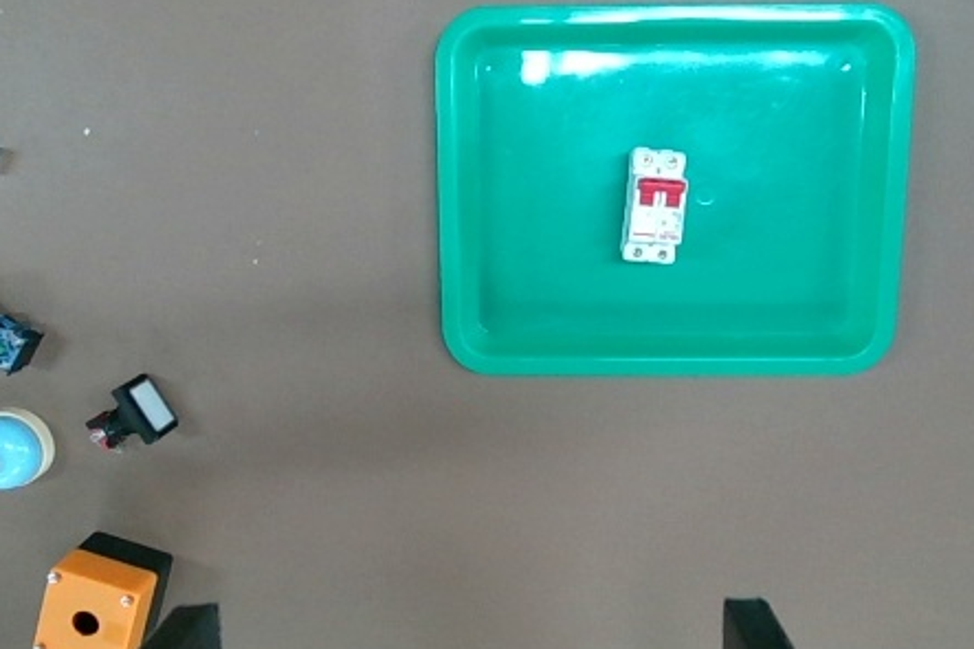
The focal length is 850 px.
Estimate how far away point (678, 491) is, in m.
0.677
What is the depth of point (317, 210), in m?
0.644
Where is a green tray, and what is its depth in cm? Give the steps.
Pixel: (783, 104)
Edge pixels: (440, 189), (904, 189)
Size in pixels = 904 - 440 = 464 px
Physical size ≈ 33.1 cm
Distance = focal length · physical size / size in pixels = 850 · 33.1 / 464 = 60.6 cm
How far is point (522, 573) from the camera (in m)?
0.696
